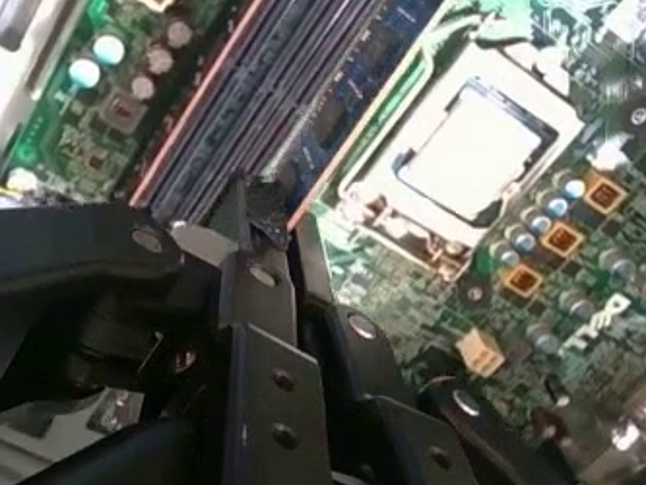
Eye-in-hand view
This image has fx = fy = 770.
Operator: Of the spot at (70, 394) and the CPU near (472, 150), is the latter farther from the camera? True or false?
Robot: True.
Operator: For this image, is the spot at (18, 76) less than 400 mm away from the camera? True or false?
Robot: True.
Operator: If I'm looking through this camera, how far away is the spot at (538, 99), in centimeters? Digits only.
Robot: 23.4
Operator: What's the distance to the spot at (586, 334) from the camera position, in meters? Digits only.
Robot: 0.285
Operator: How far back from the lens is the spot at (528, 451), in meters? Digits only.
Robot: 0.115
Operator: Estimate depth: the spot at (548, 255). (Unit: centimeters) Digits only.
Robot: 26.4
